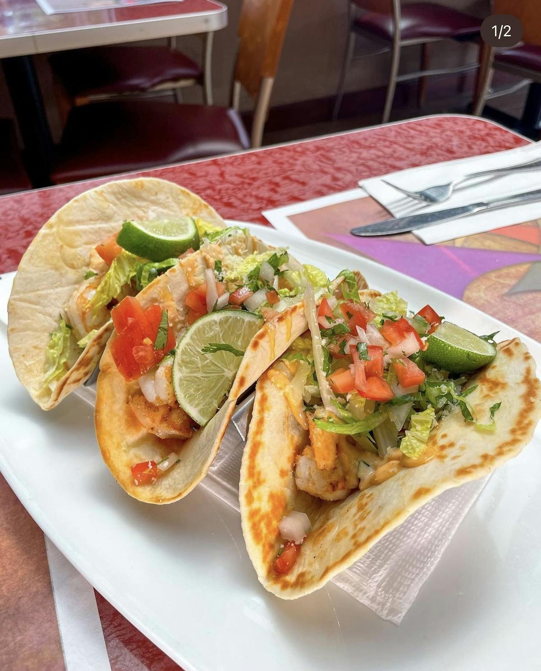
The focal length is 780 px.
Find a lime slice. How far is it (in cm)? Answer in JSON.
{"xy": [213, 366], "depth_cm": 36.7}
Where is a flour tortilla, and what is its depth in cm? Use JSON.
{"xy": [203, 441], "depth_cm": 35.3}
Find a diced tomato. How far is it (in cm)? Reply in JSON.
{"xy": [137, 338], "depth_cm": 37.8}
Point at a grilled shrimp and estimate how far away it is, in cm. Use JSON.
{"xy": [162, 418], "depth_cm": 37.7}
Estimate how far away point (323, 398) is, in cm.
34.7
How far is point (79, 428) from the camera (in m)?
0.38
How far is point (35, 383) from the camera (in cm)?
39.0
